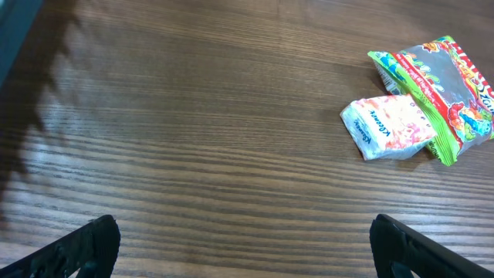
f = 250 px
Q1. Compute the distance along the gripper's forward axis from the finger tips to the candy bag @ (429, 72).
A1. That'd be 18.7cm.

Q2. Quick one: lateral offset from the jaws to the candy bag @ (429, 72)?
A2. Best guess: 18.5cm right.

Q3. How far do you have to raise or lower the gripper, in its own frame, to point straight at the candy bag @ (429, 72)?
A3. It's 2.3cm up in the gripper's frame.

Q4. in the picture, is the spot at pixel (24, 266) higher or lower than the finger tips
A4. The spot at pixel (24, 266) is lower in the picture.

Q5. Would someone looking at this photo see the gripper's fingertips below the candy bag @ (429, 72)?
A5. Yes.

